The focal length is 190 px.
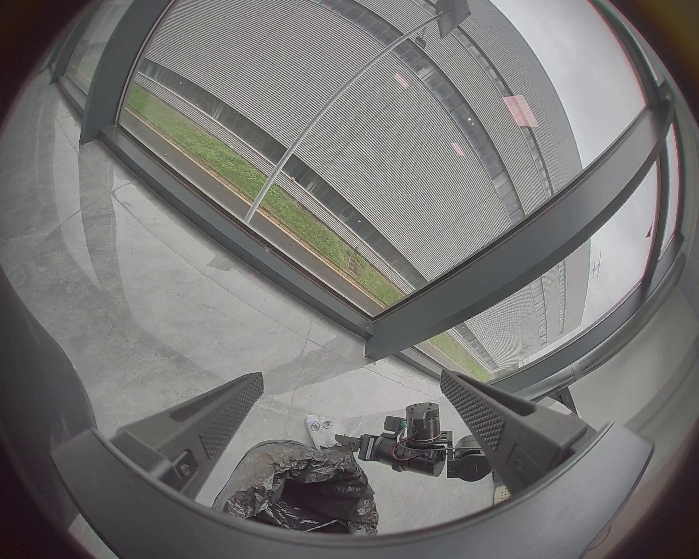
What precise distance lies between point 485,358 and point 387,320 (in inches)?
34.50

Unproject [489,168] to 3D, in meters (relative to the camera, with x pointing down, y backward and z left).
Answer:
(-0.348, -0.442, -0.432)

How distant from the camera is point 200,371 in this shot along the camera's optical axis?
0.977ft

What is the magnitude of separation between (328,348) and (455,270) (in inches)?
19.26

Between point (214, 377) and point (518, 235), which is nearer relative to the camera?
point (214, 377)

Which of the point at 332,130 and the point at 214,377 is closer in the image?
the point at 214,377

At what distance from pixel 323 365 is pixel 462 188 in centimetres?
67.8

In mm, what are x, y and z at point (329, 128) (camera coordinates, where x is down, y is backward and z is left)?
(-408, -417, 53)

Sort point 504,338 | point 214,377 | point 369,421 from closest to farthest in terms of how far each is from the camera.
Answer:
point 214,377 → point 369,421 → point 504,338

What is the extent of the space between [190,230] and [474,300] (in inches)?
32.70

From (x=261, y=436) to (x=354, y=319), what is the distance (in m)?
0.46

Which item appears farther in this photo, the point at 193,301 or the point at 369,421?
the point at 369,421

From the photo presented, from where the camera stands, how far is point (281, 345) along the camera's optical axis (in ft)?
1.54

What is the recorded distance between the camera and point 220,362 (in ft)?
1.11

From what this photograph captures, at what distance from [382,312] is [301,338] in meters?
0.34

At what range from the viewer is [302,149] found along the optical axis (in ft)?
1.46

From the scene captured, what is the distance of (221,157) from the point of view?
1.382ft

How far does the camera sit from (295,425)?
0.37 m

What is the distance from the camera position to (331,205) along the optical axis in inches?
21.14

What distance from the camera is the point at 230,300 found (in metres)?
0.43

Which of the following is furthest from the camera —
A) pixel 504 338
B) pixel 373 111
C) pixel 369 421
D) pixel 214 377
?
pixel 504 338

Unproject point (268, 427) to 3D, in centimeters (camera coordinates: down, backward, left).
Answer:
(32.5, -33.1, 17.9)

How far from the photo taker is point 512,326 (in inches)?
32.67
